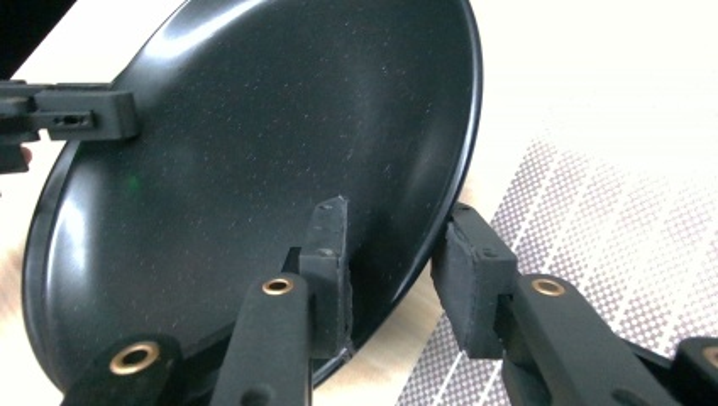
Checking: how far is the top plate seen at (256, 153) from my camera right now?
Options: 185 millimeters | 92 millimeters | 46 millimeters | 372 millimeters
185 millimeters
i need the depth for the surface at (298, 87)
Options: 185 millimeters | 88 millimeters
185 millimeters
How far away from the viewer does the surface at (146, 225) sit?
Options: 191 millimeters | 340 millimeters
191 millimeters
